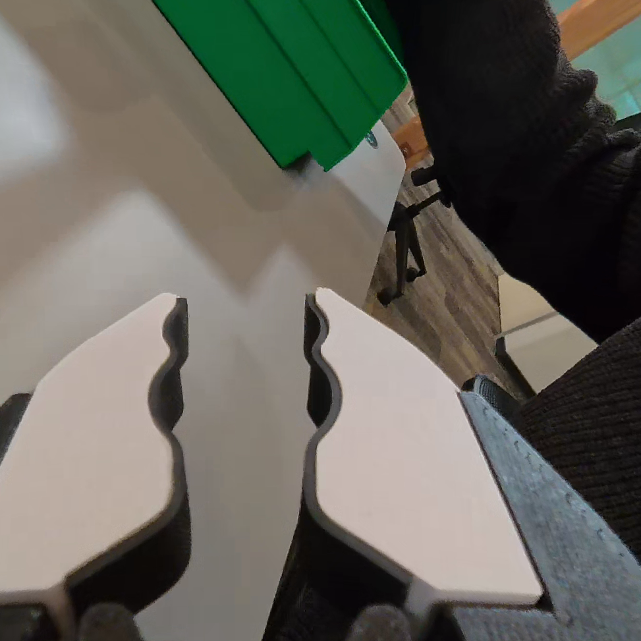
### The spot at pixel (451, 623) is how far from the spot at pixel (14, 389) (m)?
0.149

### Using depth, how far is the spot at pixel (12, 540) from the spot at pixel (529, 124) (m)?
0.438

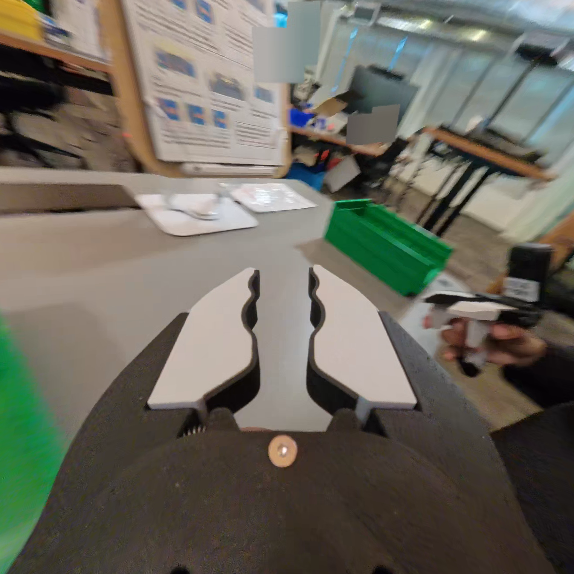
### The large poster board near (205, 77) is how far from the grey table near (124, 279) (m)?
0.331

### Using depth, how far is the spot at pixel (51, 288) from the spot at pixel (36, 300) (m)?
0.022

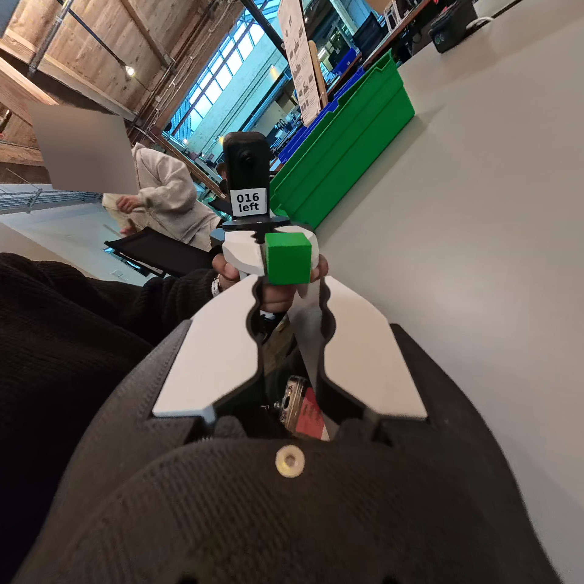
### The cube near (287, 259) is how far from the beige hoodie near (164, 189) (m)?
1.337

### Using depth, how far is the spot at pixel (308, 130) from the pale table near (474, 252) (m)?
0.965

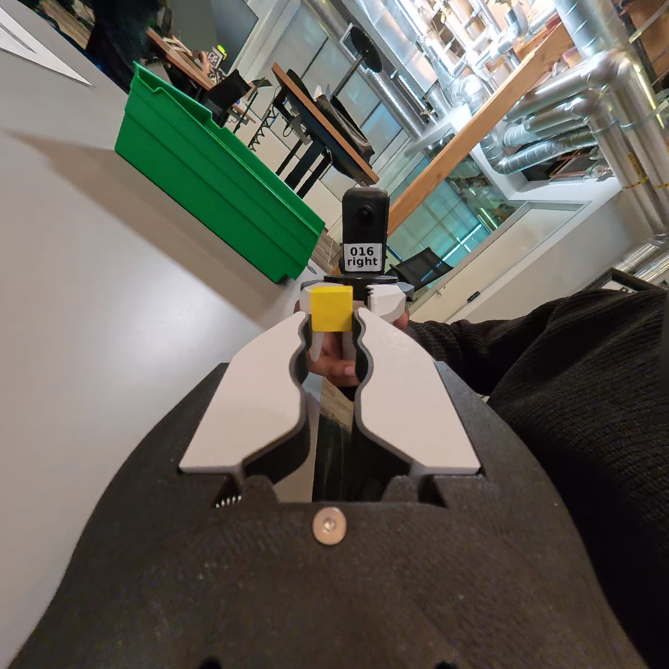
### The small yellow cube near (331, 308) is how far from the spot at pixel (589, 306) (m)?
0.358

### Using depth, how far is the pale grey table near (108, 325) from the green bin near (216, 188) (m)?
0.268

